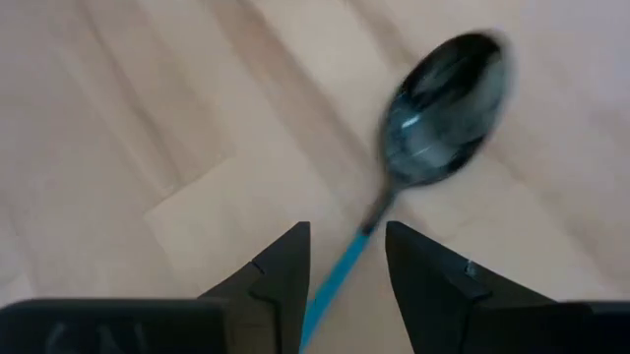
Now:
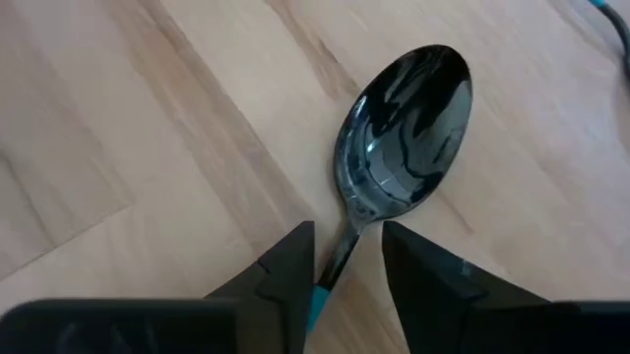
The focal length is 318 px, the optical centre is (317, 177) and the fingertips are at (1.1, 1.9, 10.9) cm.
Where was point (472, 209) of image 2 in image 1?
[522, 163]
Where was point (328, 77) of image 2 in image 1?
[388, 49]
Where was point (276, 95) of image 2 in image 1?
[344, 66]
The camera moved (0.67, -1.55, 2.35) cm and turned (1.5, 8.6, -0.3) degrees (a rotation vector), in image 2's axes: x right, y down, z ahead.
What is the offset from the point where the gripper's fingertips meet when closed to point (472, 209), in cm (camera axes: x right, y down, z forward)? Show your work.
In image 1: (522, 163)
Lens distortion: small
With the camera's turn undone = (522, 163) rotated by (-1.5, -8.6, 0.3) degrees = (460, 173)
Parallax in y = 173 - 209 = -36 px
Pixels from centre = 173 - 177 = -4 px
Depth = (focal length · move down - pixels from centre · move ahead) / parallax = (318 · (-1.55) - (-4) · 2.35) / (-36) = (-492.9 - (-9.4)) / (-36) = -483.5 / (-36) = 13.4 cm
Right of the camera = (x - centre x) · depth / focal length = (472 - 317) · 13.4 / 318 = 6.5 cm
Down from the camera = (y - centre y) · depth / focal length = (209 - 177) · 13.4 / 318 = 1.3 cm
From the fingertips = (right, down, depth) - fingertips = (6.5, 1.3, 13.4) - (1.1, 1.9, 10.9) = (5.4, -0.6, 2.5) cm
Is that point where the fingertips would close? no
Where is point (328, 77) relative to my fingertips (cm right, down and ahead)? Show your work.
In image 1: (388, 49)
Lens distortion: small
With the camera's turn undone = (388, 49) rotated by (-1.5, -8.6, 0.3) degrees = (339, 61)
Parallax in y = 61 - 77 = -16 px
Pixels from centre = 61 - 177 = -116 px
Depth = (focal length · move down - pixels from centre · move ahead) / parallax = (318 · (-1.55) - (-116) · 2.35) / (-16) = (-492.9 - (-272.6)) / (-16) = -220.3 / (-16) = 13.8 cm
Right of the camera = (x - centre x) · depth / focal length = (328 - 317) · 13.8 / 318 = 0.5 cm
Down from the camera = (y - centre y) · depth / focal length = (77 - 177) · 13.8 / 318 = -4.3 cm
From the fingertips = (right, down, depth) - fingertips = (0.5, -4.3, 13.8) - (1.1, 1.9, 10.9) = (-0.6, -6.2, 2.9) cm
Is that point where the fingertips would close? no
